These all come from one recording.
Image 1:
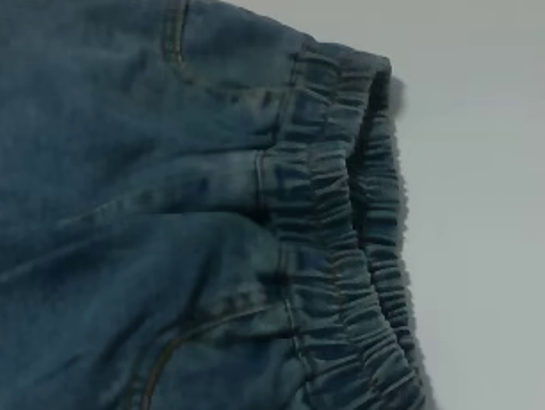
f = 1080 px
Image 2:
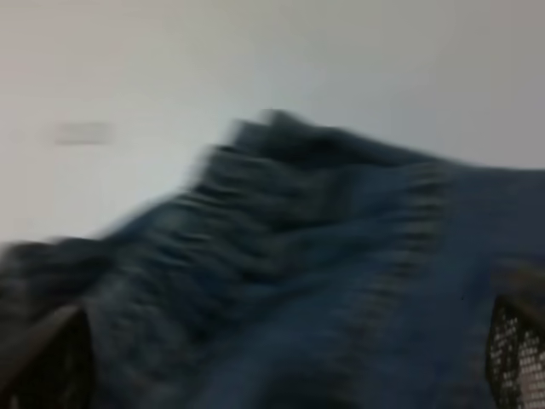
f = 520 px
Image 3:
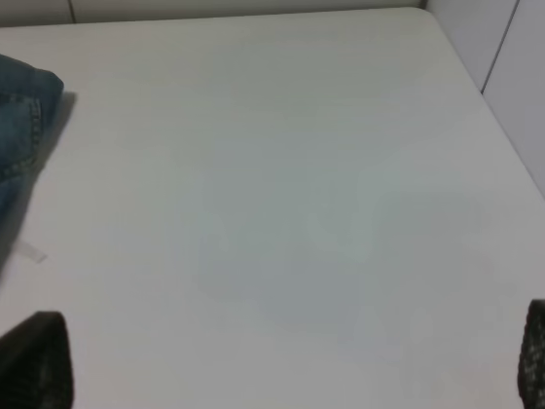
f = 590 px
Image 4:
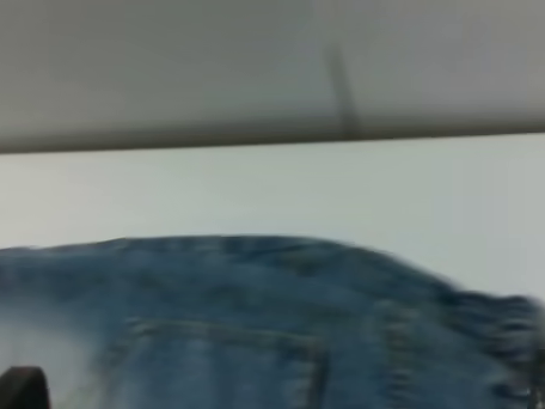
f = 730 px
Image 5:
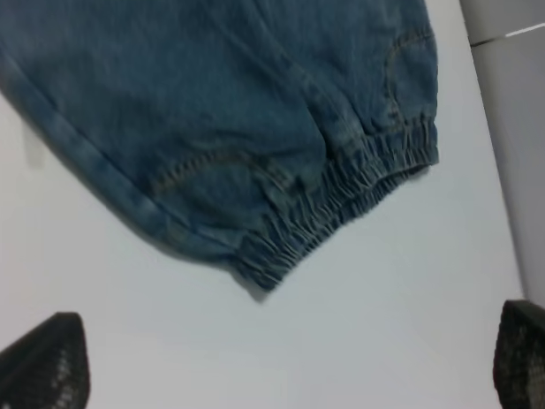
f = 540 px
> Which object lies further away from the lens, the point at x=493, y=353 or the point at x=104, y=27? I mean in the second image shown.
the point at x=104, y=27
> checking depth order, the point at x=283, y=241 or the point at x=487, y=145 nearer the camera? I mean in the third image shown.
the point at x=283, y=241
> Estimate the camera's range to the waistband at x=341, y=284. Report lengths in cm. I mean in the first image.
47.0 cm
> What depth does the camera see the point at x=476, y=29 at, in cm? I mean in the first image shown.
64.0 cm
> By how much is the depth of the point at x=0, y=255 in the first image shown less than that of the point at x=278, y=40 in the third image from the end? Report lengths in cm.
16.9 cm
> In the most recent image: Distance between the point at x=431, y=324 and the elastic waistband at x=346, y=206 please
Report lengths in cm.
17.3 cm
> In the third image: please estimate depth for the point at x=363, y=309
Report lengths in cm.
42.7 cm
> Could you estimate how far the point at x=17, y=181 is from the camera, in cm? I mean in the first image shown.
52.1 cm
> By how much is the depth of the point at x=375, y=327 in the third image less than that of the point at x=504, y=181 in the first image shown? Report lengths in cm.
12.9 cm
